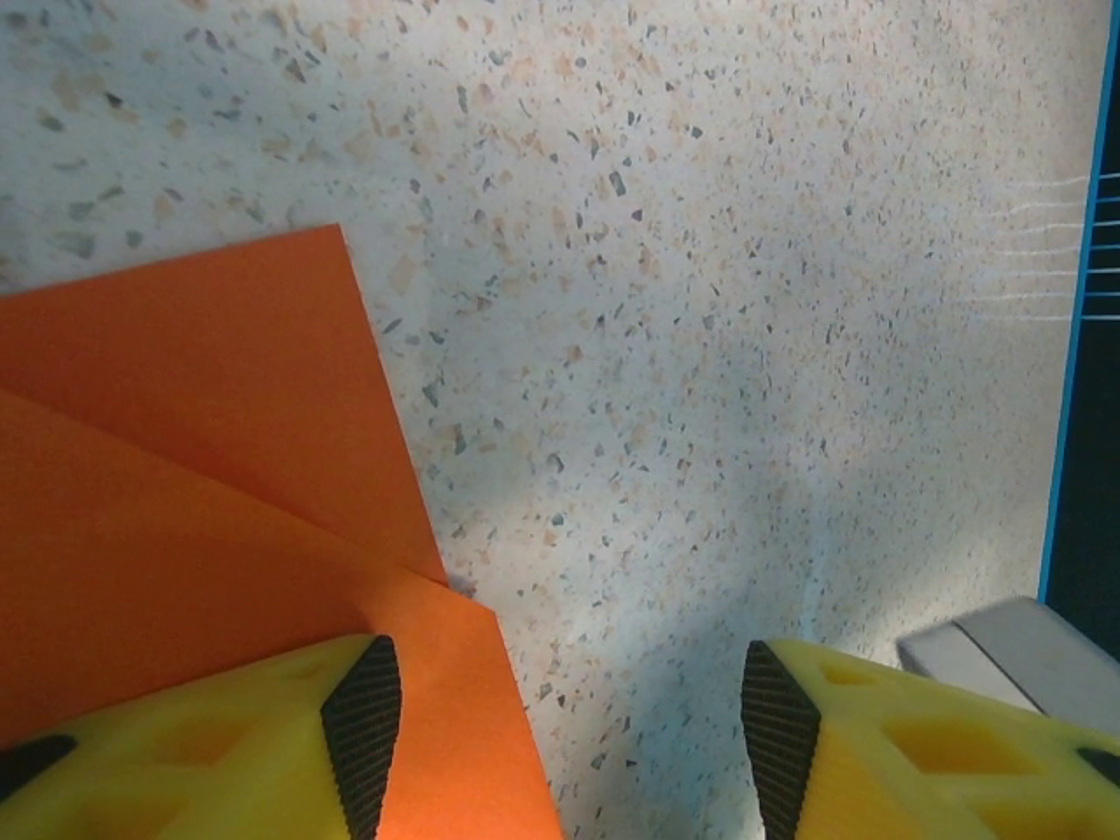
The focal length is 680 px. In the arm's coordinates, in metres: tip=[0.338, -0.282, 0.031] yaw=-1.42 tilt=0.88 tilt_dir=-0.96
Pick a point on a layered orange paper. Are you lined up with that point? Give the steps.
Layered orange paper: at (212, 508)
Where the gripper would land if lowered vertically: (480, 628)
Gap right in the picture ≈ -0.039 m
Gap up in the picture ≈ 0.026 m
Picture right, in the arm's axes = (cos(yaw), sin(yaw)) = (cos(-1.42), sin(-1.42)) = (0.150, -0.989)
Picture up, in the arm's axes = (-sin(yaw), cos(yaw)) = (0.989, 0.150)
Move = gap right × picture right + gap up × picture up = -0.039 × (0.150, -0.989) + 0.026 × (0.989, 0.150) = (0.020, 0.042) m
Target = tip + move = (0.338, -0.282) + (0.020, 0.042) = (0.358, -0.240) m
Distance to move = √(0.020² + 0.042²) = 0.047 m
Lined up (within 0.02 m)? 0.047 ≥ 0.02, so no
